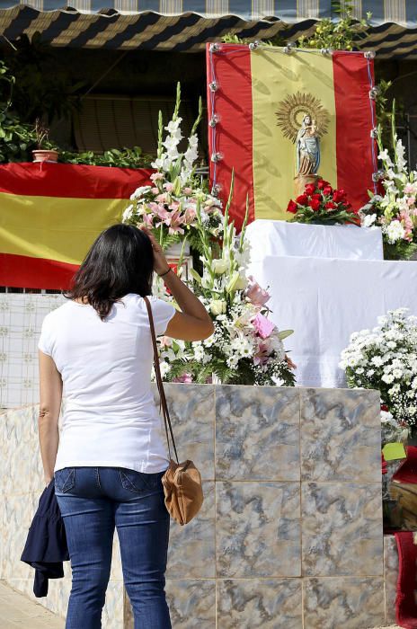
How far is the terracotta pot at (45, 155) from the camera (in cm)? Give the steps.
Edges: (32, 155), (58, 155)
Real size ≈ 21.3 cm
Apparent size = 58 − 32 = 26 px
Focal length ≈ 1760 px
Distance = focal length × real size / apparent size = 1760 × 21.3 / 26 = 1441.8 cm
